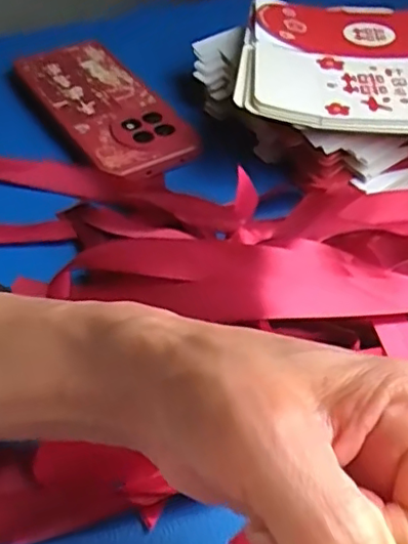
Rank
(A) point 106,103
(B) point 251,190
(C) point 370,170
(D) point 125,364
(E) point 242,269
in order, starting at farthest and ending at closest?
1. (A) point 106,103
2. (C) point 370,170
3. (B) point 251,190
4. (E) point 242,269
5. (D) point 125,364

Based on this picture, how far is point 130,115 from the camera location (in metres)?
0.43

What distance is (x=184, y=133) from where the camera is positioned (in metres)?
0.41

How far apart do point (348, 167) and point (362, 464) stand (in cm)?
27.3

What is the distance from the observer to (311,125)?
37.7cm

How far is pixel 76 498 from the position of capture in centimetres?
23.3

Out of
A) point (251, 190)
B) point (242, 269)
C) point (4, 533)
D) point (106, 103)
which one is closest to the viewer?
point (4, 533)

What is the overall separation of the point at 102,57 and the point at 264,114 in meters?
0.17

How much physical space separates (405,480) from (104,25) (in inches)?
19.17

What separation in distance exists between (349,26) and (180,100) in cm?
13.4

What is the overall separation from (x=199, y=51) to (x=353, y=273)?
0.25m

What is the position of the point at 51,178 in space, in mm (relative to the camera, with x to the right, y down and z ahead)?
(-93, -57, 378)

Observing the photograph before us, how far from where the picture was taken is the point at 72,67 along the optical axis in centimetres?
45.9

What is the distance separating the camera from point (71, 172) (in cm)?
38.2

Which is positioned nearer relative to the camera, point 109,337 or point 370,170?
point 109,337

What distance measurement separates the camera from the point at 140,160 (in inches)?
15.78

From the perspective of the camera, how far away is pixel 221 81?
1.513ft

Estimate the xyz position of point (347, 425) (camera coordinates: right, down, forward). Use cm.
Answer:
(3.5, 3.8, 15.3)

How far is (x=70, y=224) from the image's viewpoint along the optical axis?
36.2 centimetres

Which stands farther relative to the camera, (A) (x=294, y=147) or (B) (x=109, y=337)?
(A) (x=294, y=147)

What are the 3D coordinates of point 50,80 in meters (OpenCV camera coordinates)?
(-0.113, -0.141, 0.457)

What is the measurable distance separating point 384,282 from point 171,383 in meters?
0.17

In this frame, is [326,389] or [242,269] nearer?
[326,389]
